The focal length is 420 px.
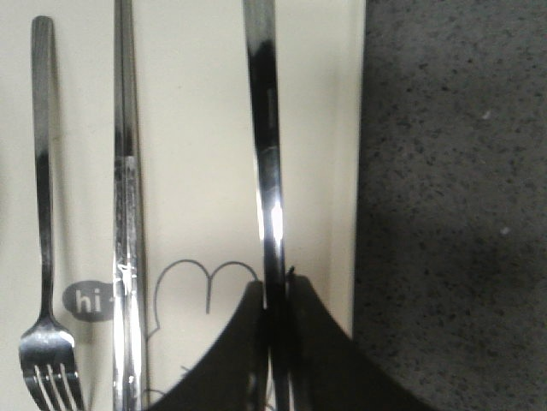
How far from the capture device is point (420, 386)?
0.605ft

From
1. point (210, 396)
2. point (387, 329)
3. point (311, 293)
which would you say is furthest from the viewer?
point (387, 329)

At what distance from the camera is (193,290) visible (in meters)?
0.191

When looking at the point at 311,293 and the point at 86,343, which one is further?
the point at 86,343

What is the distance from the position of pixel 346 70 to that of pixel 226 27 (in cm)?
6.0

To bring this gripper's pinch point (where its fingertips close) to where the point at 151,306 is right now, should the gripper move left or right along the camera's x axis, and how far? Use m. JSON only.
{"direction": "left", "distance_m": 0.057}

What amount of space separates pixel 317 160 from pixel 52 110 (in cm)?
12.7

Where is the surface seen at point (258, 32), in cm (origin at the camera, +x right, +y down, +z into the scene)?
(-0.2, -3.3, 8.5)

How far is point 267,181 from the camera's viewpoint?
9.9 centimetres

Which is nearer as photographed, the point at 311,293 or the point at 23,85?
the point at 311,293

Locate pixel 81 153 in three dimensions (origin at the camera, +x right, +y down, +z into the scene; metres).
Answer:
(-0.088, -0.020, 0.198)

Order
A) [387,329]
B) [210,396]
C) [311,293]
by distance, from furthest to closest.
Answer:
[387,329] → [311,293] → [210,396]

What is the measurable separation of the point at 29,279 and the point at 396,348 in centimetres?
16.9

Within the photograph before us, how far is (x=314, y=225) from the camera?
7.48 inches

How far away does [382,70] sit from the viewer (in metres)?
0.195

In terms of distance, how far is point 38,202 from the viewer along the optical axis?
19.5 centimetres

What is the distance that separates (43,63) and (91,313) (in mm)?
119

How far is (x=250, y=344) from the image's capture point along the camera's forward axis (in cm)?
8.2

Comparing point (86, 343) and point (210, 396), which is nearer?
point (210, 396)

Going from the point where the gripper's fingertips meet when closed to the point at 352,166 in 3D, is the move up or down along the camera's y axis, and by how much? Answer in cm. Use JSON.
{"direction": "up", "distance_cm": 4.5}

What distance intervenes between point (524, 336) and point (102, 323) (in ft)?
0.611

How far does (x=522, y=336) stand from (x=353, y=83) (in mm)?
132

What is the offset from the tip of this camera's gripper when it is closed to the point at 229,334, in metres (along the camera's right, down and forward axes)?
(-0.011, -0.004, -0.032)

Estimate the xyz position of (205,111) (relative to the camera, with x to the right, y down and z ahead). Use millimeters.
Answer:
(-30, -39, 196)

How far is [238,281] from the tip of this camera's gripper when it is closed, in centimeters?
7.6

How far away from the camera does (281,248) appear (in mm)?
119

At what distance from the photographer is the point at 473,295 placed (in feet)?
0.612
